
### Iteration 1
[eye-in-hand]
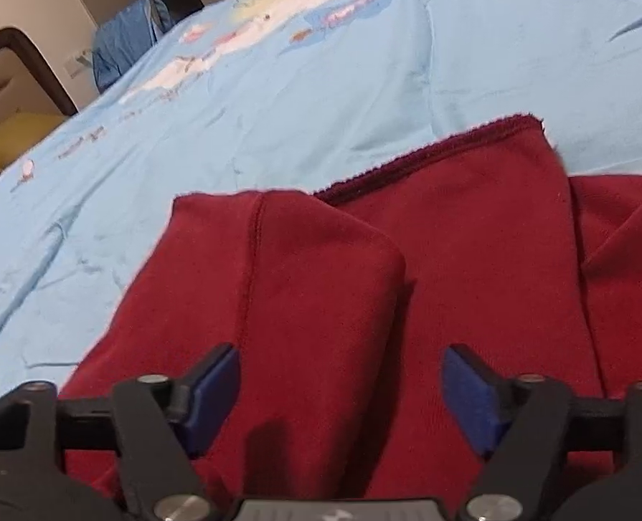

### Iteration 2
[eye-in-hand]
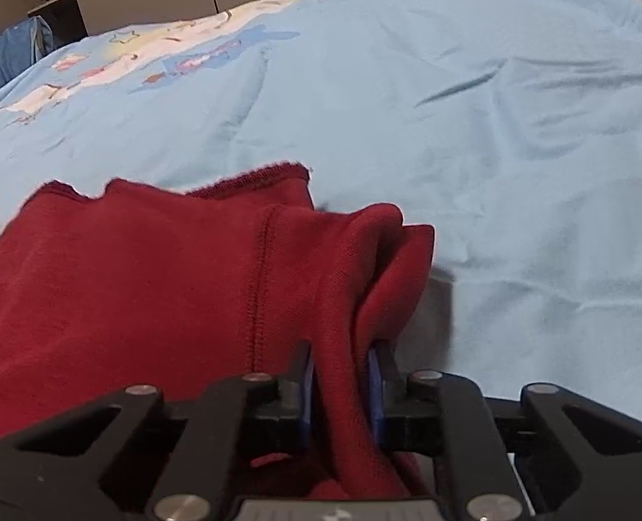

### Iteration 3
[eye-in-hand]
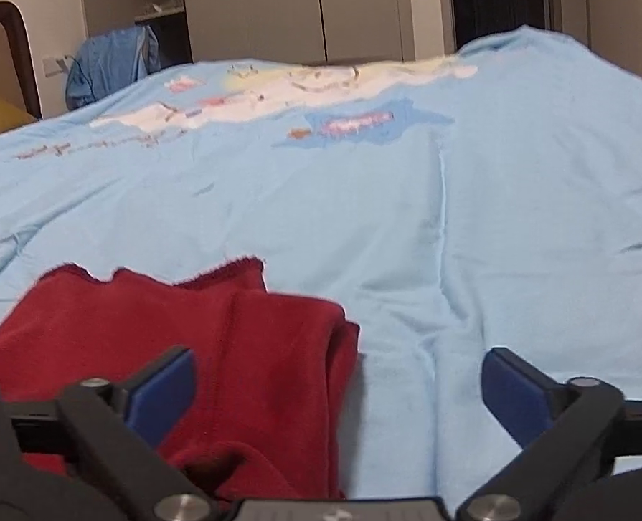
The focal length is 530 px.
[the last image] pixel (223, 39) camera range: 2842 mm.
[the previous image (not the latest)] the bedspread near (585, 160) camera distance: 235 mm.
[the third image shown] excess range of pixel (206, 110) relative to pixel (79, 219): 592 mm.
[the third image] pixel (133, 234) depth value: 525 mm.
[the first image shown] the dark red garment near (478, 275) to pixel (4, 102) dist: 2325 mm.
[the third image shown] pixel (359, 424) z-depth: 263 mm.
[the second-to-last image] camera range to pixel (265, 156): 366 mm.
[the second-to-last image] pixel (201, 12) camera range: 2629 mm.
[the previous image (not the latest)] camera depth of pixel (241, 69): 577 mm.
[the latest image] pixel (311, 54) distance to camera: 2769 mm.
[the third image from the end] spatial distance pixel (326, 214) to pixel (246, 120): 395 mm.
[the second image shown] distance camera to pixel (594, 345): 151 mm.
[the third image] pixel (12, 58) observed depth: 1943 mm.
